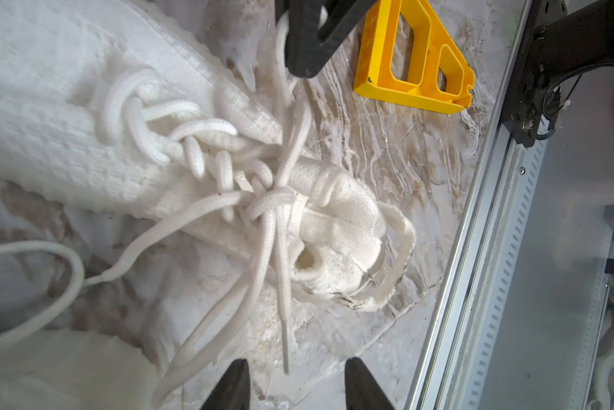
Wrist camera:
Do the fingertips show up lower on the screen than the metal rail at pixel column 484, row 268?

yes

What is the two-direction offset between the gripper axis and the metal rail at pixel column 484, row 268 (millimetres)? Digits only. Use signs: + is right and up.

+221, -81

